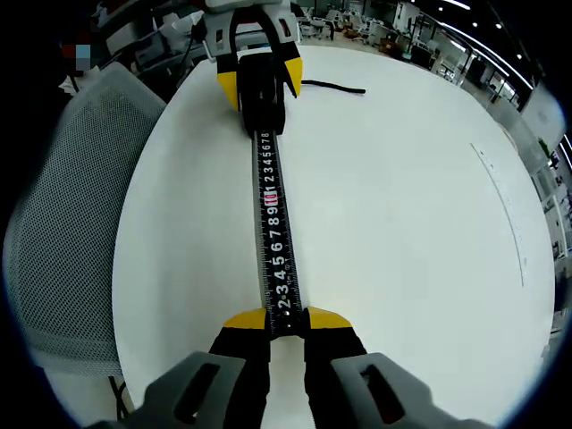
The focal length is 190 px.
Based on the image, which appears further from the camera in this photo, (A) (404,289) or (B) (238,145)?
(B) (238,145)

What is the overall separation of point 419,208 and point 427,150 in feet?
0.36

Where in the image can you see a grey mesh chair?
[79, 205]

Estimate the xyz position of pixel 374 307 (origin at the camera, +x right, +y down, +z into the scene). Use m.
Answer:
(0.067, 0.068, 0.126)

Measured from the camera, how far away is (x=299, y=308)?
0.372 feet

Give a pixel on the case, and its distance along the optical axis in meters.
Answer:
(260, 87), 0.143 meters

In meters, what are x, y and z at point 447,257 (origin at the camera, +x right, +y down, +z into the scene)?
(0.160, 0.037, 0.139)

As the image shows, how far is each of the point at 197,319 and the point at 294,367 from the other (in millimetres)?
83

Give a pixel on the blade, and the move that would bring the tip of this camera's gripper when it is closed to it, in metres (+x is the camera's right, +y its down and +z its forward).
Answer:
(271,223), offset (-0.017, -0.060, 0.016)

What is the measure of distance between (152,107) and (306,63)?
321 mm

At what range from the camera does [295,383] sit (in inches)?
4.05

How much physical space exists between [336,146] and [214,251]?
0.16 meters

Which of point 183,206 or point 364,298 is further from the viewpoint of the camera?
point 183,206

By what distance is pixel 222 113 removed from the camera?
218mm

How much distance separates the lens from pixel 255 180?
16.0 cm

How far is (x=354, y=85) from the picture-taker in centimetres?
25.7

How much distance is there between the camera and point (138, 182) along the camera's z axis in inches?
6.96

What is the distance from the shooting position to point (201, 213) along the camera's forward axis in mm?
158

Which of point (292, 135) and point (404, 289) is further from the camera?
point (292, 135)

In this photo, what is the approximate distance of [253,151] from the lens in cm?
16.8
